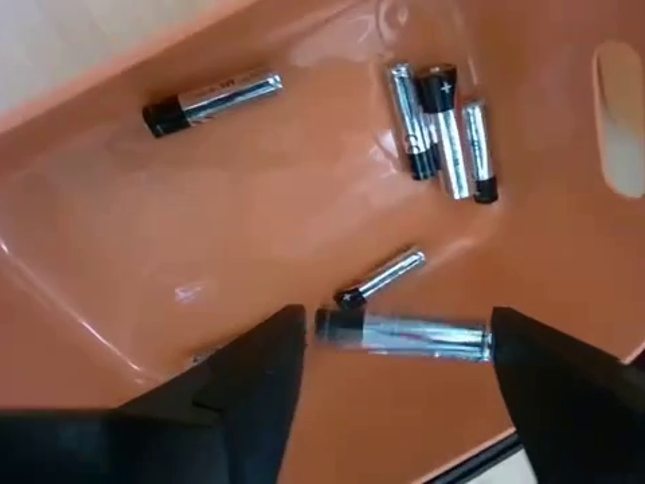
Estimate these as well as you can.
how far is the small battery at x=186, y=109 away from the gripper tips
Give it in centimetres. Round it.
=> roughly 9 cm
Teleop check: in the wrist view, should I jog up or down to line up with the silver-and-black battery at x=436, y=79, and how far (centimetres)? Round it.
=> up 6 cm
Can you see if the orange tray at x=122, y=242 is left of the fingertips? (Y/N)
=> Y
Operator question: is the silver-and-black battery at x=436, y=79 to the gripper's left in this view? (Y/N)
=> N
If the hand keeps moving straight where it points, how far until the fingertips are level with the orange tray at x=122, y=242 (centimetres)? Round it.
=> roughly 5 cm
Approach-axis distance from fingertips to the silver-and-black battery at x=436, y=79, please. Give it in centimetres. Round it.
=> roughly 6 cm
